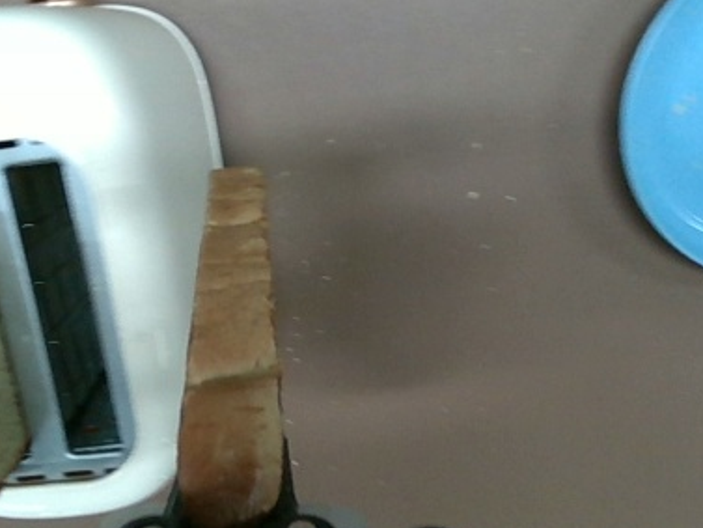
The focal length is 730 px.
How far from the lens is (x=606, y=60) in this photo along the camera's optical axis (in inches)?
16.58

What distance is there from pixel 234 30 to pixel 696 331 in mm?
340

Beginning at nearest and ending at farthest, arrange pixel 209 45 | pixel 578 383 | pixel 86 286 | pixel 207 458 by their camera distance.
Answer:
pixel 207 458
pixel 86 286
pixel 209 45
pixel 578 383

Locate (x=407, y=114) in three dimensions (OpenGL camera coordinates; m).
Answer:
(0.033, 0.089, -0.427)

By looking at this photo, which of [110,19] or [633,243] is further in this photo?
[633,243]

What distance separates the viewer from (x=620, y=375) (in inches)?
19.05

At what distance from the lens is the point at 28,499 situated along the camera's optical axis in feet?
1.023

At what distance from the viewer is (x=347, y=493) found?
50.6 centimetres

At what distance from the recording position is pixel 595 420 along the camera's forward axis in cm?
49.3

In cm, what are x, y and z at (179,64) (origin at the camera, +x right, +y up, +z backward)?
(-8.9, 10.4, -36.3)

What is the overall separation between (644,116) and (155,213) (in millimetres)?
283

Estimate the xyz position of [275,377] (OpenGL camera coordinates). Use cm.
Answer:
(-1.4, -2.1, -13.6)

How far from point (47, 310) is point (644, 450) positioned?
39.1 cm

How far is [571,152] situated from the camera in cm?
43.7

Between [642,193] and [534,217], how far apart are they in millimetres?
61

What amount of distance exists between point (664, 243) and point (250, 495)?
39.8 centimetres

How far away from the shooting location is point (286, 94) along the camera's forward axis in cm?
42.1

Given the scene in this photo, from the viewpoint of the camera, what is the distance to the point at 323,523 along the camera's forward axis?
0.125 metres

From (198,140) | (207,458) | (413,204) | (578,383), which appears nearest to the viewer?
(207,458)

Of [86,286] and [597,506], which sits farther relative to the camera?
[597,506]

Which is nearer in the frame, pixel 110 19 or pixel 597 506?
pixel 110 19

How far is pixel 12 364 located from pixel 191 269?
8.6 cm

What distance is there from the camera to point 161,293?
0.293 m
